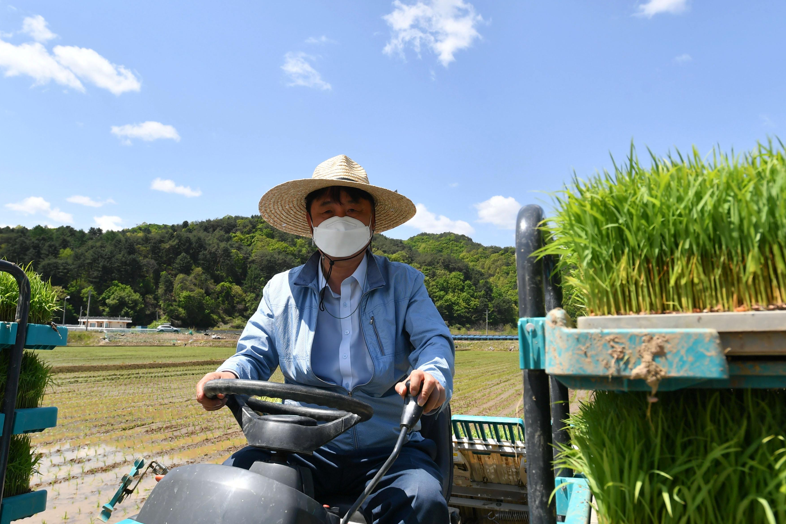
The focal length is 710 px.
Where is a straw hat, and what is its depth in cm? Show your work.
Location: (325, 176)
Endpoints: (262, 199), (406, 196)
Apparent span = sqrt((406 - 262)**2 + (199 - 196)**2) = 144 px
True span ~ 45.4 cm
Depth = focal length * true span / apparent span = 710 * 45.4 / 144 = 223.8 cm
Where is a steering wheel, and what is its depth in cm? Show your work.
Location: (289, 416)
Endpoints: (206, 394), (371, 416)
Apparent span = sqrt((371 - 206)**2 + (416 - 394)**2) = 166 px
True span ~ 32.6 cm
Depth = focal length * true span / apparent span = 710 * 32.6 / 166 = 139.4 cm
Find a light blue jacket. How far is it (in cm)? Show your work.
Location: (385, 341)
Endpoints: (246, 330), (454, 353)
Apparent span = sqrt((454 - 246)**2 + (353 - 330)**2) = 209 px
True span ~ 56.1 cm
Depth = focal length * true span / apparent span = 710 * 56.1 / 209 = 190.6 cm
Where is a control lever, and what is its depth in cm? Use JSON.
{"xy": [395, 452], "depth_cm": 132.0}
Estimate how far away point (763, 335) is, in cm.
90.1
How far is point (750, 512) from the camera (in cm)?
91.9
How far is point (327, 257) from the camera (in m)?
2.058
